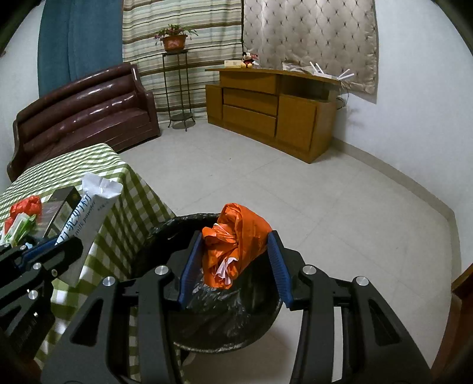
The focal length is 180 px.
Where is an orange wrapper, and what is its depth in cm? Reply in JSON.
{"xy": [233, 245], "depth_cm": 9.6}
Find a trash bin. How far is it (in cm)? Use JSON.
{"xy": [224, 330], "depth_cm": 20.7}
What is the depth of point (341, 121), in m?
1.338
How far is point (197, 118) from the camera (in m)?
2.100
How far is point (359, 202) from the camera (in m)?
0.966
